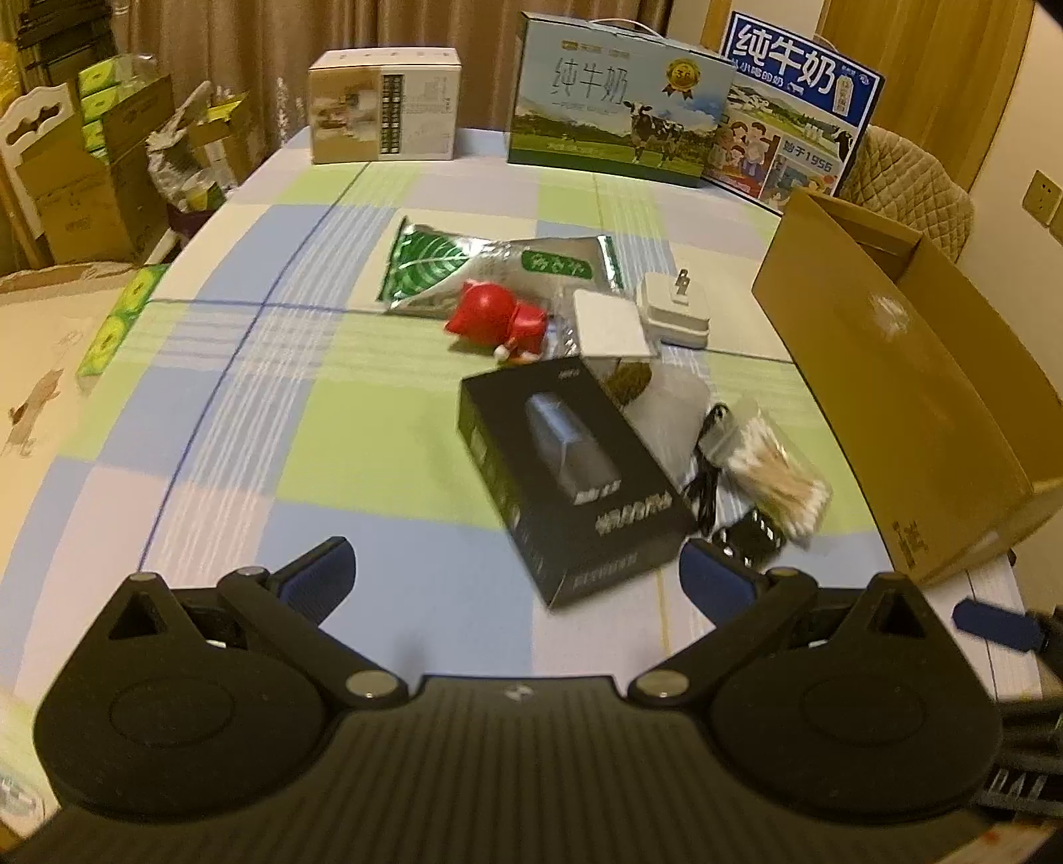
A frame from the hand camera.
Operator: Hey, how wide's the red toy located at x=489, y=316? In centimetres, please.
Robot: 4.0cm
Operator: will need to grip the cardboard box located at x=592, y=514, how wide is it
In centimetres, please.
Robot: 8.3cm
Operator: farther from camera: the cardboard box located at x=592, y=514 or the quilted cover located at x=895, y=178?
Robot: The quilted cover
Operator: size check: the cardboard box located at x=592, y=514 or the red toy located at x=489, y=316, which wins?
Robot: The cardboard box
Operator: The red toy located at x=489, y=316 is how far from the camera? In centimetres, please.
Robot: 33.3cm
